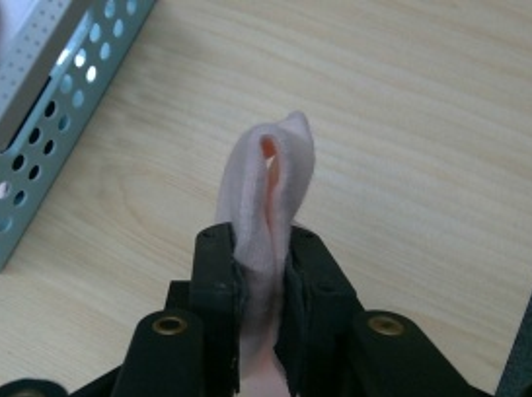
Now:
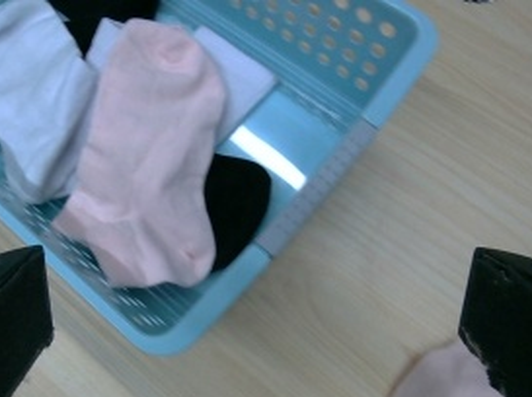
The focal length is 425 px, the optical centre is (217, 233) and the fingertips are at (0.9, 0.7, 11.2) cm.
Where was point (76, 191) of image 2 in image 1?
out of view
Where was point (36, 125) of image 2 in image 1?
out of view
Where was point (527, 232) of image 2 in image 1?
[349, 75]
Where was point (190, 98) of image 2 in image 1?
out of view
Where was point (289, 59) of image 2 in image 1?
out of view
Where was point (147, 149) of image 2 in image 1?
out of view
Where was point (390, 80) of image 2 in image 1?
out of view
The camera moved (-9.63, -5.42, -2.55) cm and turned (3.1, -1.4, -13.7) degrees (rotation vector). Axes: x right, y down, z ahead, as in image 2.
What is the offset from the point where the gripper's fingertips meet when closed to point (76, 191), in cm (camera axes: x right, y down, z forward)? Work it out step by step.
Match in image 1: out of view, so can't triangulate
Depth: about 24.9 cm
Right of the camera = (x - centre x) * depth / focal length = (76 - 217) * 24.9 / 425 = -8.3 cm
Down from the camera = (y - centre y) * depth / focal length = (191 - 233) * 24.9 / 425 = -2.5 cm
Offset = (right, down, depth) - fingertips = (-8.3, -2.5, 24.9) - (0.9, 0.7, 11.2) = (-9.2, -3.2, 13.7) cm
Is that point where the fingertips would close? no
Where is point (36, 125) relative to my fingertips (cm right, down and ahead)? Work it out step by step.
Match in image 1: out of view, so can't triangulate
Depth: about 26.4 cm
Right of the camera = (x - centre x) * depth / focal length = (36 - 217) * 26.4 / 425 = -11.2 cm
Down from the camera = (y - centre y) * depth / focal length = (125 - 233) * 26.4 / 425 = -6.7 cm
Offset = (right, down, depth) - fingertips = (-11.2, -6.7, 26.4) - (0.9, 0.7, 11.2) = (-12.1, -7.4, 15.2) cm
Is that point where the fingertips would close? no
